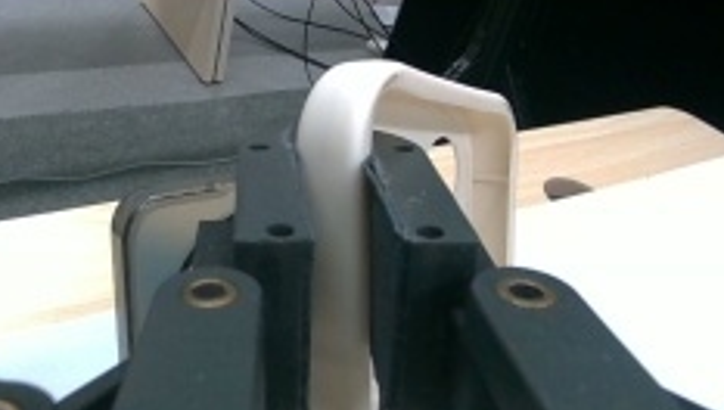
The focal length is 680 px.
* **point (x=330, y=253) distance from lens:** 0.10 metres
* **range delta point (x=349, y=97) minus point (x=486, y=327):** 0.04 metres
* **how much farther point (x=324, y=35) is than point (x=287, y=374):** 2.04 metres
